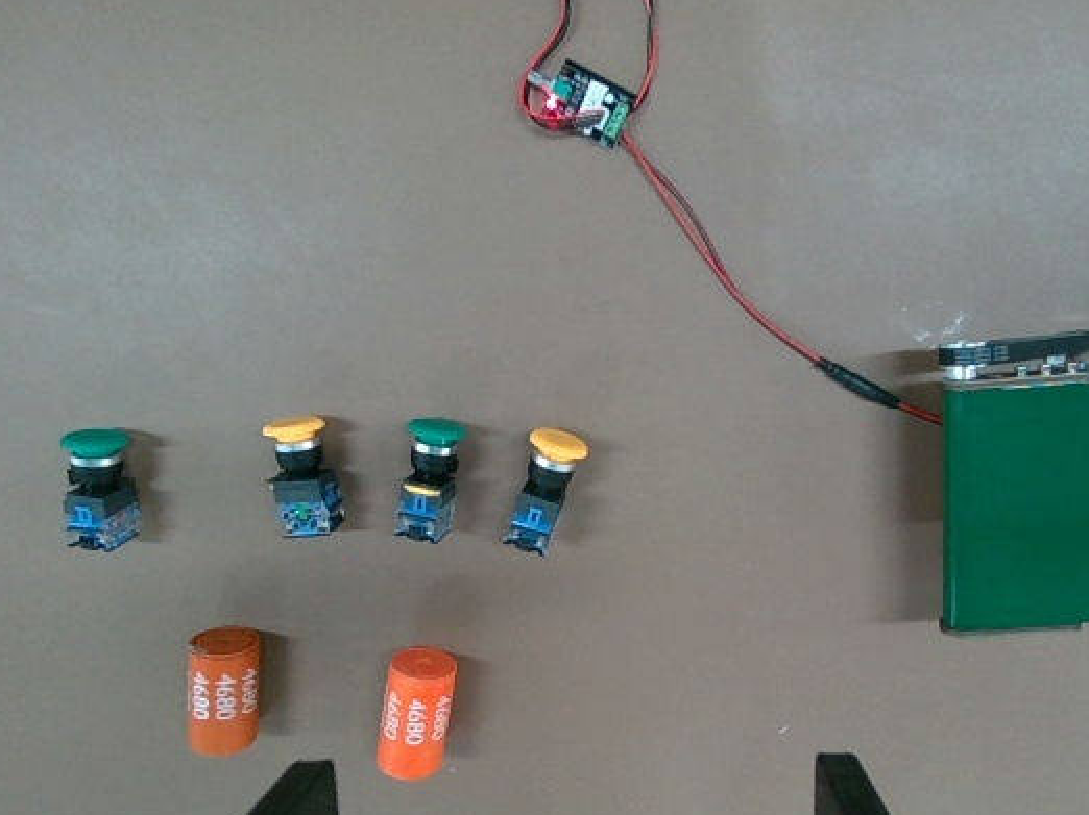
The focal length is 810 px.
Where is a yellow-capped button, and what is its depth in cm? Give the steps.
Pixel: (564, 449)
Endpoints: (533, 433), (582, 457)
Size in the image = √((582 - 533)² + (457 - 433)²) = 55 px
Real size ≈ 3.6 cm
Distance = focal length × real size / size in the image = 810 × 3.6 / 55 = 53.0 cm
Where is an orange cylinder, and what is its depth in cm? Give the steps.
Pixel: (420, 688)
Endpoints: (405, 778), (426, 648)
Size in the image = √((426 - 405)² + (778 - 648)²) = 132 px
Real size ≈ 9.0 cm
Distance = focal length × real size / size in the image = 810 × 9.0 / 132 = 55.2 cm
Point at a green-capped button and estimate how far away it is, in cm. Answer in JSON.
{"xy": [90, 445], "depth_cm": 52.8}
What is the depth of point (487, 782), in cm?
61.0
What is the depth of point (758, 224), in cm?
51.1
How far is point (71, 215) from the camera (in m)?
0.53
